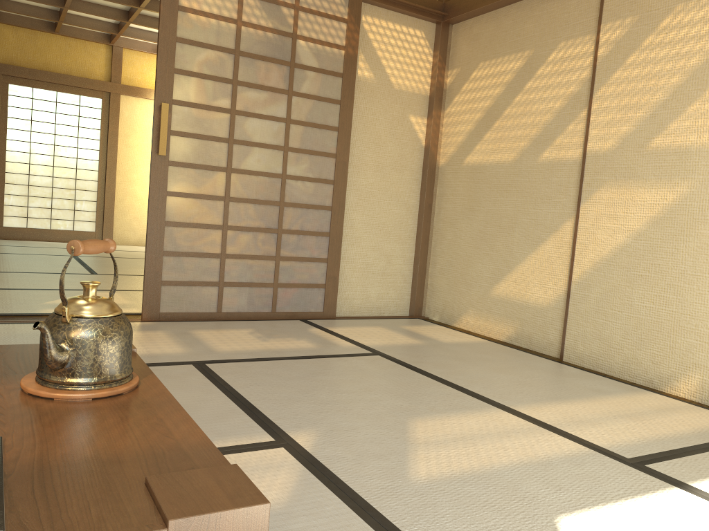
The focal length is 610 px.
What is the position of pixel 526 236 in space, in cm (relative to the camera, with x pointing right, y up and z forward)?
(109, 19, 390)

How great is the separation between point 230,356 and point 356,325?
1278 mm

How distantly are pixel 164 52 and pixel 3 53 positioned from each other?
20.2 feet

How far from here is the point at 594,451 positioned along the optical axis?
2.08m

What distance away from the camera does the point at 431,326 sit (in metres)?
4.32

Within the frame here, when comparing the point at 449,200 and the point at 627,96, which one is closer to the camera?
the point at 627,96

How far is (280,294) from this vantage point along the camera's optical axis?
411cm

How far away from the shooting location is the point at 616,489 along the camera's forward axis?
70.2 inches

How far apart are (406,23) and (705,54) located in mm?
2167

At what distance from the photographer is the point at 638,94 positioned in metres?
3.23

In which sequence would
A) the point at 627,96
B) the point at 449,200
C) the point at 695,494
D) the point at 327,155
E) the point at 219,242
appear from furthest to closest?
the point at 449,200 → the point at 327,155 → the point at 219,242 → the point at 627,96 → the point at 695,494

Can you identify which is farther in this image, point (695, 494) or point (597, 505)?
point (695, 494)

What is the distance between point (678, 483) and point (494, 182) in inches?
103

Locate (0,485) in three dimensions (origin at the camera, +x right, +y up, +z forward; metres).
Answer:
(-0.45, -0.28, 0.78)

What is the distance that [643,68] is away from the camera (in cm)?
321

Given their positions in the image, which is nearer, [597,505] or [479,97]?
[597,505]

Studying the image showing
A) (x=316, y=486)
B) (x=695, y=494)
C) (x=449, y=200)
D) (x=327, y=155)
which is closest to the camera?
(x=316, y=486)

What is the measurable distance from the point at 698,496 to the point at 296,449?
119 cm

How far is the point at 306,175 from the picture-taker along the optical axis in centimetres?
411

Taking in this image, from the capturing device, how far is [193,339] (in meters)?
3.28

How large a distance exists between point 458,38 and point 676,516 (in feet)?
12.3

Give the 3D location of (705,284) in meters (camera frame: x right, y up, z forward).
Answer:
(1.65, -0.09, 2.89)

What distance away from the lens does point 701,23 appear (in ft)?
9.67
